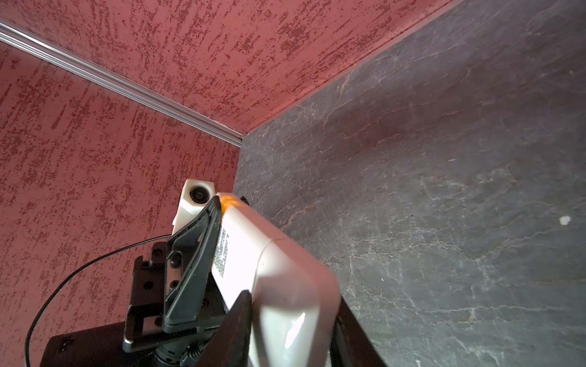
more distant of pixel (x=131, y=334) / pixel (x=268, y=68) ... Pixel (x=268, y=68).
nearer of pixel (x=83, y=122) and pixel (x=507, y=362) ... Pixel (x=507, y=362).
pixel (x=337, y=300) range from camera ... 75 mm.
pixel (x=451, y=123) observed depth ... 267 mm.
pixel (x=393, y=118) depth (from camera) ... 327 mm.
